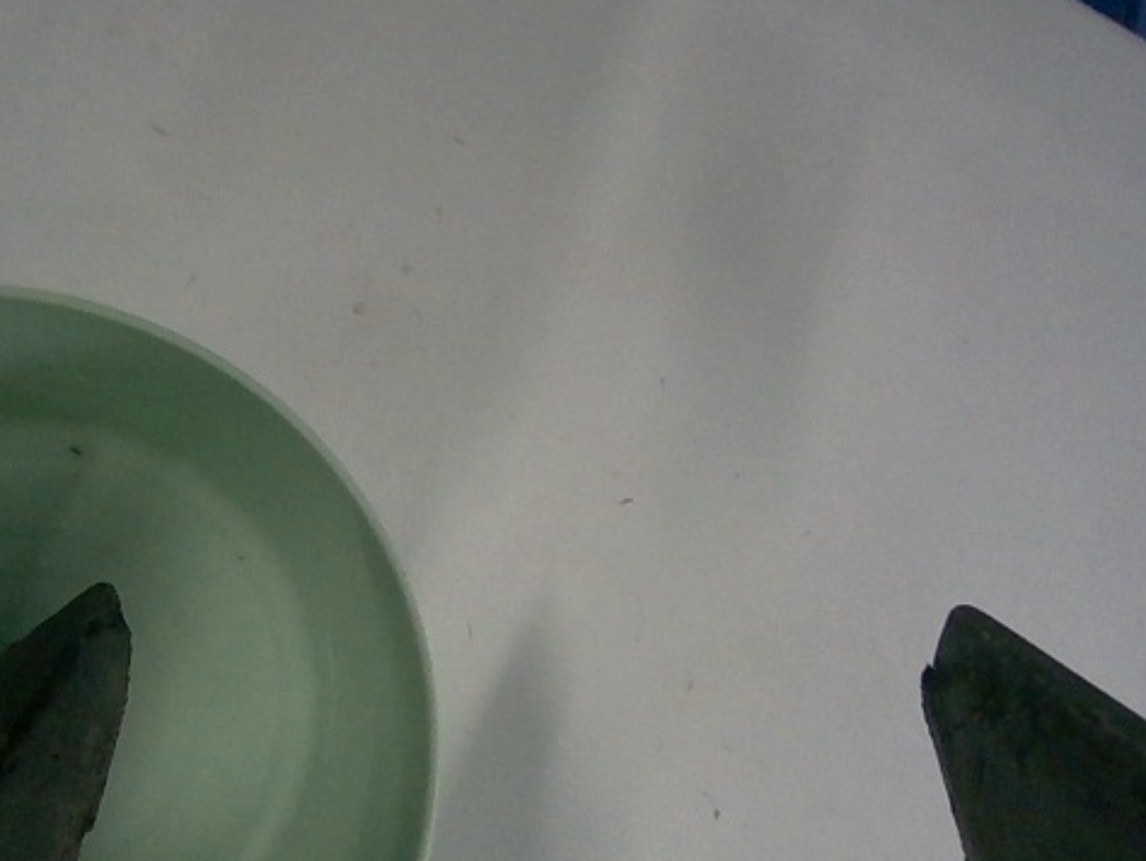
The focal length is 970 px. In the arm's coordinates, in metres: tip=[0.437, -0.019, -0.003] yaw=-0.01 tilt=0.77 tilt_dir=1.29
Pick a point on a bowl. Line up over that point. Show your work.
Bowl: pixel (18, 601)
Going straight down, the gripper lands at: (398, 613)
Gap right in the image ≈ -0.061 m
Gap up in the image ≈ 0.001 m
Image right, in the arm's axes = (cos(yaw), sin(yaw)) = (cos(-0.01), sin(-0.01)) = (1.000, -0.010)
Image up, in the arm's axes = (-sin(yaw), cos(yaw)) = (0.010, 1.000)
Move = gap right · image right + gap up · image up = -0.061 · (1.000, -0.010) + 0.001 · (0.010, 1.000) = (-0.061, 0.002) m
Target = tip + move = (0.437, -0.019) + (-0.061, 0.002) = (0.376, -0.017) m
Length of the move = √((-0.061)² + 0.002²) = 0.061 m
Lined up before moving (within 0.02 m)? 0.061 ≥ 0.02, so no
